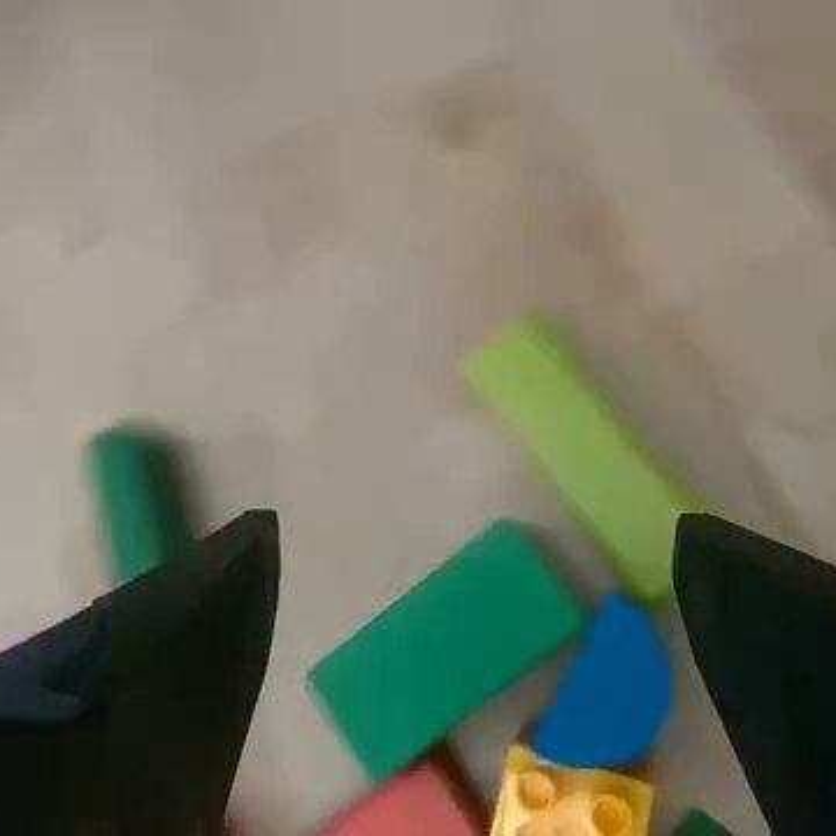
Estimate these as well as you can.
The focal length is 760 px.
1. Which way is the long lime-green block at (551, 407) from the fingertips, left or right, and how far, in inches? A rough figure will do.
1 to the right
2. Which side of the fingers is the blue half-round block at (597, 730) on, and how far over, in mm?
29 to the right
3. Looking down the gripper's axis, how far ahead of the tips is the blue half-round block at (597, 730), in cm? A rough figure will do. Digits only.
3
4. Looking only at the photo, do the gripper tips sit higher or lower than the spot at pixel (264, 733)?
higher
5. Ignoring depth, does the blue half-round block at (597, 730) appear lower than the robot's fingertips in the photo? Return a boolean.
true
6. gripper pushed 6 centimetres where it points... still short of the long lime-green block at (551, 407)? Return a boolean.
true
